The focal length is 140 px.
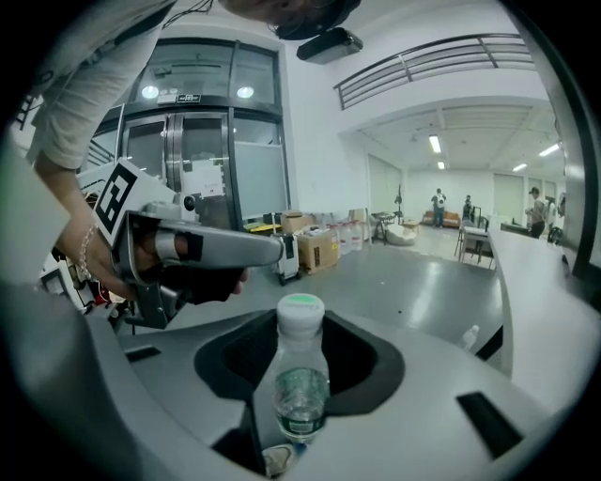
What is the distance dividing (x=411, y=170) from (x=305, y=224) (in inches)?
262.26

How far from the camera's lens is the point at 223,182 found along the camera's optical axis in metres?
1.857

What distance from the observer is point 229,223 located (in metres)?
2.041

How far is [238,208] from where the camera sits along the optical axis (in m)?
2.041

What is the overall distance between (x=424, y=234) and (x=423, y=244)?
1463mm

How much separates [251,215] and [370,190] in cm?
332.9

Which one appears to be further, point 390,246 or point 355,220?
point 390,246

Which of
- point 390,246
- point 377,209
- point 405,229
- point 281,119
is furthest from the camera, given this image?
point 377,209

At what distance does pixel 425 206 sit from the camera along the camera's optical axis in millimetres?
5152

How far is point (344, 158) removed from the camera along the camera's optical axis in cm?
283.9

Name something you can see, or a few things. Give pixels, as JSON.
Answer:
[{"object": "upright green-capped bottle", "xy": [300, 375]}]

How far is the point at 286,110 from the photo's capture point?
1.986 m

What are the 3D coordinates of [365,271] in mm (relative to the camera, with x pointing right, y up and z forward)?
(810, -401, 1722)

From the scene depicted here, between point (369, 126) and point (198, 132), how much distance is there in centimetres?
306.8

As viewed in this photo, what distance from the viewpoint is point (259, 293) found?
1.403 meters

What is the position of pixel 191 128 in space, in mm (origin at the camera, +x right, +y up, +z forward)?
(-1634, 1645, 1385)

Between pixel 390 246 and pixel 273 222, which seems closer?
pixel 273 222

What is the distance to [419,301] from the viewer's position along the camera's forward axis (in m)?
1.027
